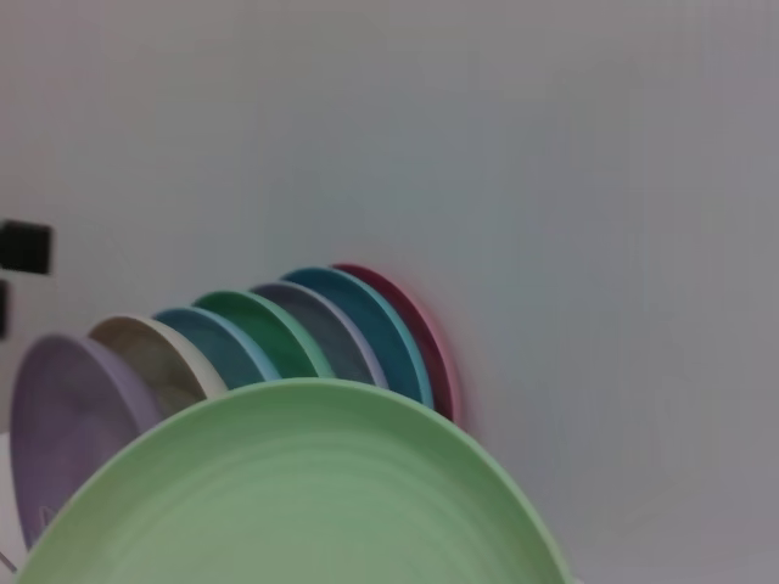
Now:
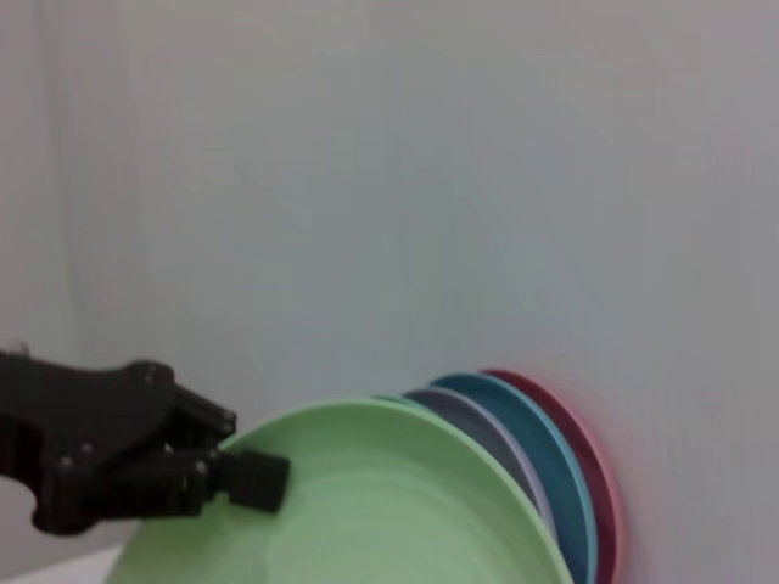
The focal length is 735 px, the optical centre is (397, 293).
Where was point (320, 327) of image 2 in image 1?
[171, 231]
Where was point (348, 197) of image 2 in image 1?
[194, 92]
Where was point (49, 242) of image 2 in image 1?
out of view
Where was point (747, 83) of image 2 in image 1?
out of view
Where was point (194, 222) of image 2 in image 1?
[28, 115]
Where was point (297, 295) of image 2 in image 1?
[145, 196]
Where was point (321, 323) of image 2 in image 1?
[172, 226]
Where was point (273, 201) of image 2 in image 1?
[114, 94]
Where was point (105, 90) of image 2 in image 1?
out of view
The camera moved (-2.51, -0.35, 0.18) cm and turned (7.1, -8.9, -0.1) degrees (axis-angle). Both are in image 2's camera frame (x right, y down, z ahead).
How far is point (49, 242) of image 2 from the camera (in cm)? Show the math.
Match in image 1: out of view, so can't triangulate
Depth by eye: about 94.2 cm
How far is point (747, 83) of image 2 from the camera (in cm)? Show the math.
Match in image 1: out of view, so can't triangulate
Depth by eye: about 40.1 cm
